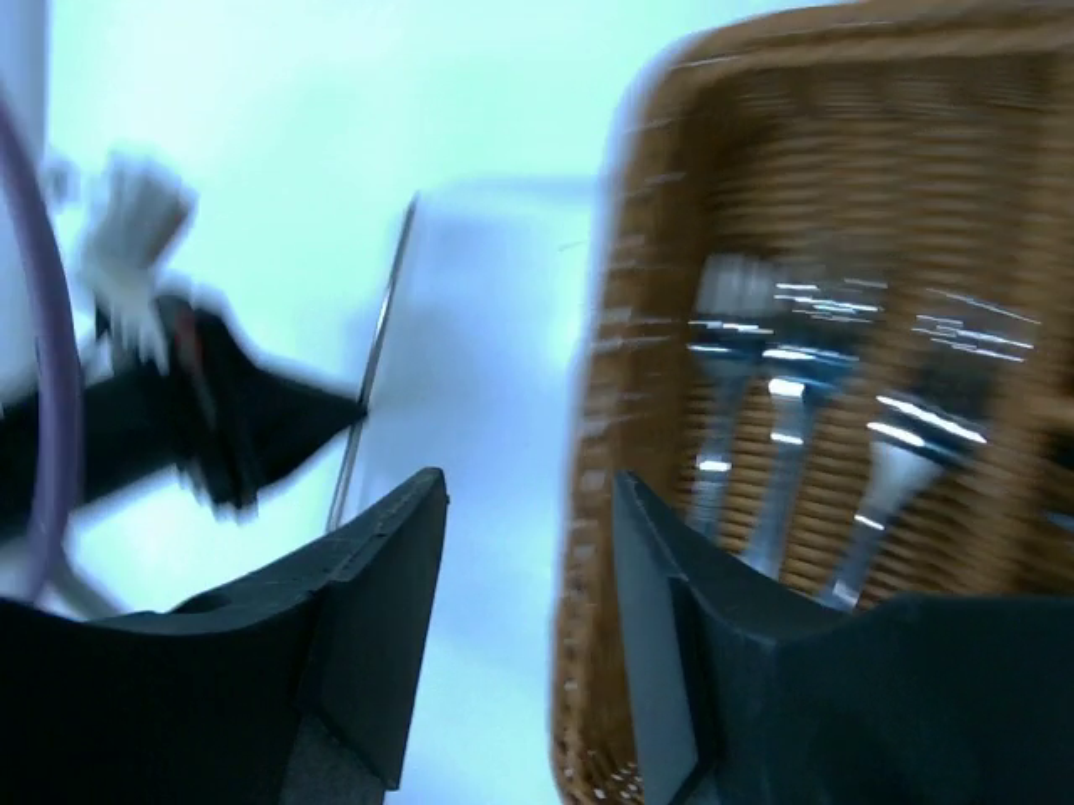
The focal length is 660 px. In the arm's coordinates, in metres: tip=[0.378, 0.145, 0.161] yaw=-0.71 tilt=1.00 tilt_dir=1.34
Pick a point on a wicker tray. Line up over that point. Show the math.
Wicker tray: at (908, 126)
Going straight down, the gripper lands at: (735, 439)
Offset right in the picture ≈ 0.059 m
Offset up in the picture ≈ 0.109 m
Picture right, in the arm's axes = (cos(yaw), sin(yaw)) = (cos(-0.71), sin(-0.71)) = (0.758, -0.652)
Picture up, in the arm's axes = (-sin(yaw), cos(yaw)) = (0.652, 0.758)
Move = offset right × picture right + offset up × picture up = 0.059 × (0.758, -0.652) + 0.109 × (0.652, 0.758) = (0.116, 0.044) m
New position = tip + move = (0.378, 0.145) + (0.116, 0.044) = (0.494, 0.189) m
Length of the move = √(0.116² + 0.044²) = 0.124 m
Lined up already (within 0.02 m)? 0.124 ≥ 0.02, so no
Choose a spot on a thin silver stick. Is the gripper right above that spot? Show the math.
Thin silver stick: at (338, 507)
Going straight down, the gripper lands at: (735, 439)
Offset right in the picture ≈ -0.254 m
Offset up in the picture ≈ -0.057 m
Picture right, in the arm's axes = (cos(yaw), sin(yaw)) = (cos(-0.71), sin(-0.71)) = (0.758, -0.652)
Picture up, in the arm's axes = (-sin(yaw), cos(yaw)) = (0.652, 0.758)
Move = offset right × picture right + offset up × picture up = -0.254 × (0.758, -0.652) + (-0.057) × (0.652, 0.758) = (-0.230, 0.122) m
New position = tip + move = (0.378, 0.145) + (-0.230, 0.122) = (0.148, 0.267) m
Length of the move = √((-0.230)² + 0.122²) = 0.260 m
Lined up (within 0.02 m)? 0.260 ≥ 0.02, so no
